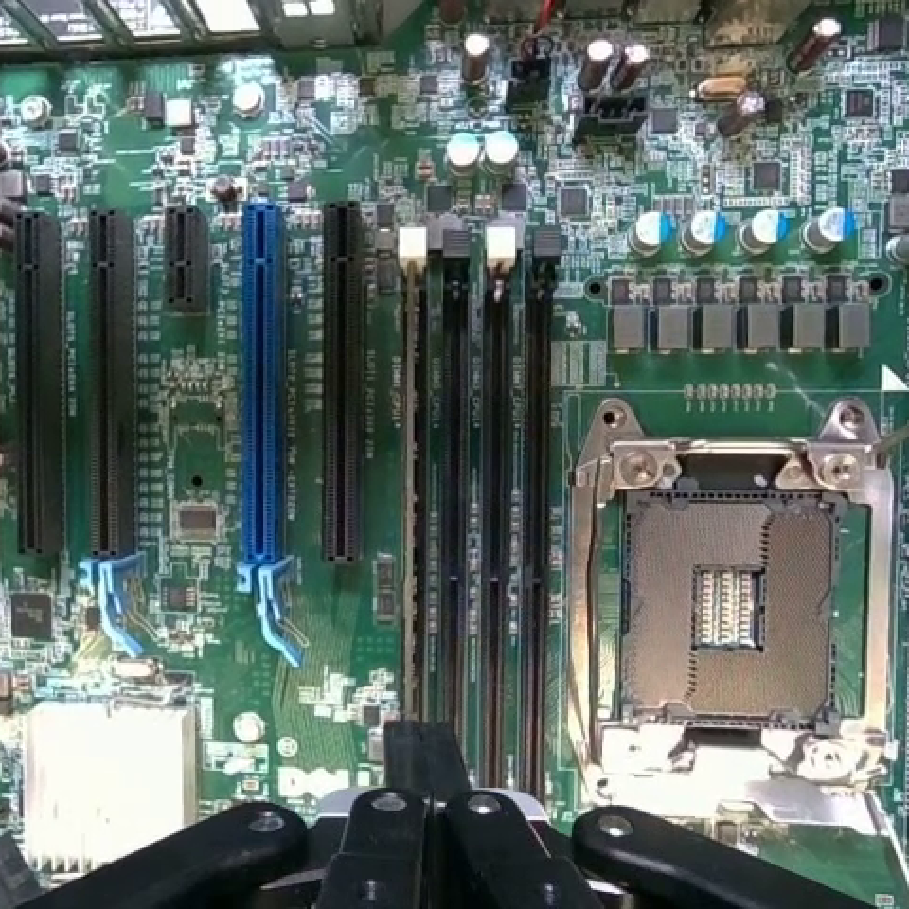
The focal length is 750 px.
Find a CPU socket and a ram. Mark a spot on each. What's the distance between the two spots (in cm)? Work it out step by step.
CPU socket: pixel (731, 606), depth ≈ 18.5 cm
Ram: pixel (413, 493), depth ≈ 17.2 cm
Gap in the image plane ≈ 8.6 cm
Depth gap = 18.5 − 17.2 = 1.3 cm
Distance = √(gap in the image plane² + depth gap²) = √(8.6² + 1.3²) = 8.7 cm
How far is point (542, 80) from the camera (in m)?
0.173
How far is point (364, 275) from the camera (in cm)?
19.3
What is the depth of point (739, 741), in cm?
18.4
